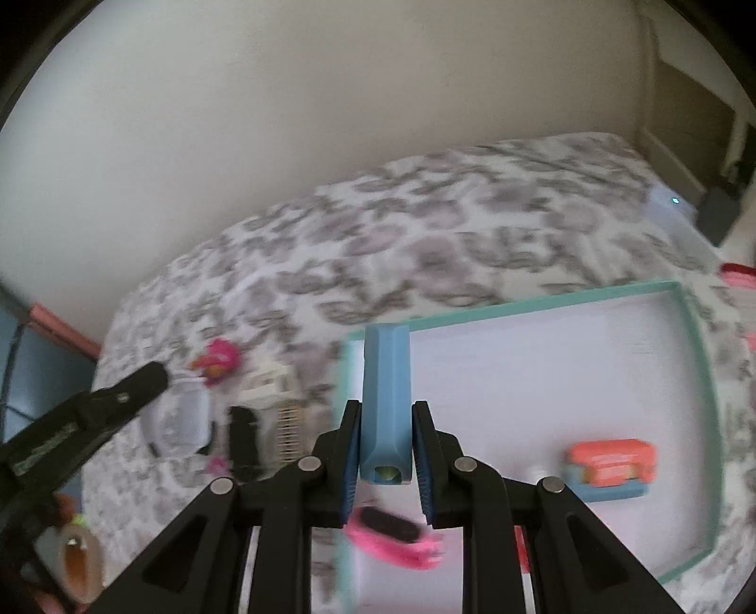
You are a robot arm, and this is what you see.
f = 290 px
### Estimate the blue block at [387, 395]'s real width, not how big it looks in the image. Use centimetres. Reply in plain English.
A grasp on the blue block at [387, 395] requires a jaw opening of about 1.8 centimetres.

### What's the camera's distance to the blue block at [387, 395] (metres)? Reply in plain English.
The estimated depth of the blue block at [387, 395] from the camera is 0.109 metres.

